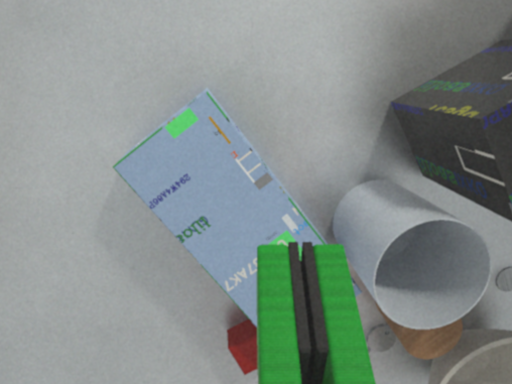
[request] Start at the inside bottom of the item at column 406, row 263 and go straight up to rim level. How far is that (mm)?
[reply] 89 millimetres
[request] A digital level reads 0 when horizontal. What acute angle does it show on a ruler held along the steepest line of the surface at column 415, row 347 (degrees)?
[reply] 0°
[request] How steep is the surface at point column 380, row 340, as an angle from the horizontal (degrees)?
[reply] 0°
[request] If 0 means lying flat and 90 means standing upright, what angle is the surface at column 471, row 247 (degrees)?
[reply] 90°
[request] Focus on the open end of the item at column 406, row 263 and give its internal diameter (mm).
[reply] 69 millimetres
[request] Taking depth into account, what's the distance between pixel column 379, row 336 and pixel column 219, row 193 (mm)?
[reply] 202 millimetres
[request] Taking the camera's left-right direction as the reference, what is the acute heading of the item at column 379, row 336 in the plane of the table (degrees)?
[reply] 67°
